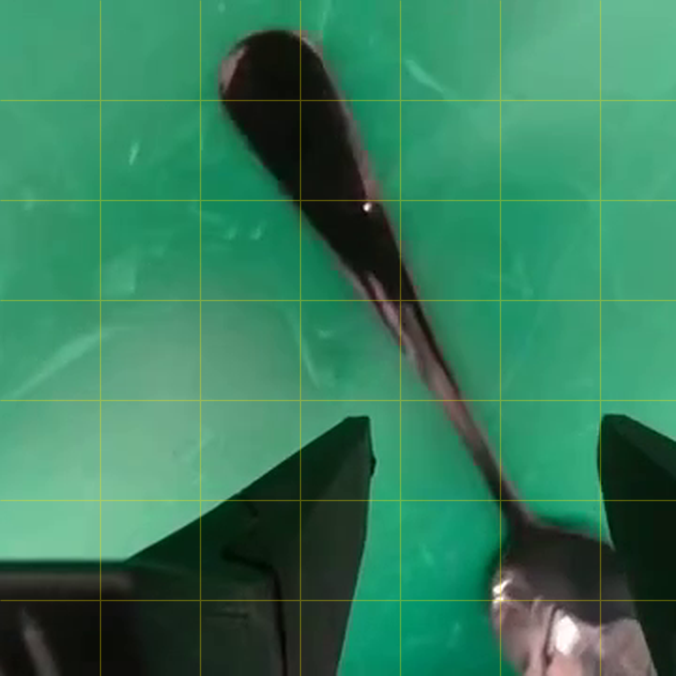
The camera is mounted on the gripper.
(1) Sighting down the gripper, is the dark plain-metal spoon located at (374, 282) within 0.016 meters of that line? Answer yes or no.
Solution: No
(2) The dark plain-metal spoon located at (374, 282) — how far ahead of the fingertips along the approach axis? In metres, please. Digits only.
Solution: 0.020
